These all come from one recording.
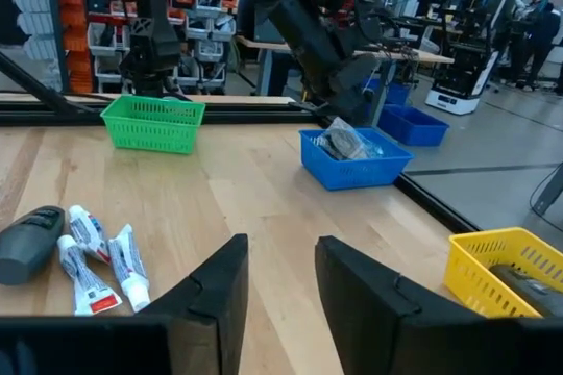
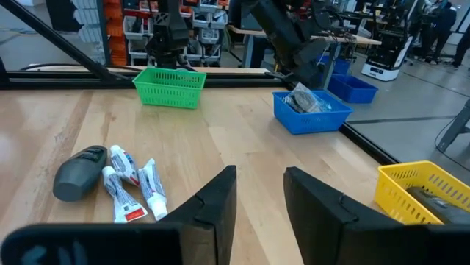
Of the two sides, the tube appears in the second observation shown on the left.
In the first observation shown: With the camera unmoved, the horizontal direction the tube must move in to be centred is right.
